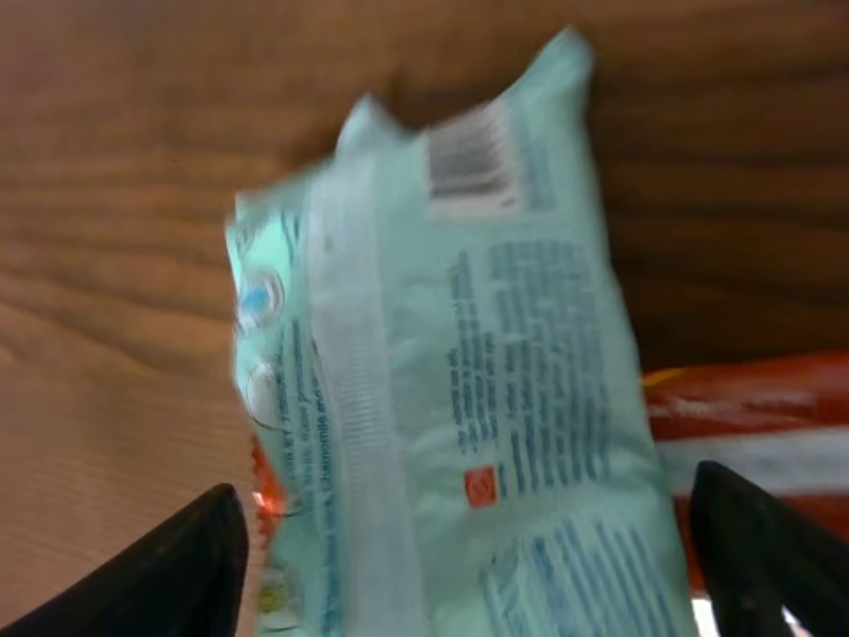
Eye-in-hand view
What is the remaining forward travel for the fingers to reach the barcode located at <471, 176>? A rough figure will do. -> 3cm more.
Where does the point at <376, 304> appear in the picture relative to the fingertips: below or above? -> The point at <376, 304> appears above the fingertips in the picture.
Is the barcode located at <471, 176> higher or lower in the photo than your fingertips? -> The barcode located at <471, 176> is higher in the photo.
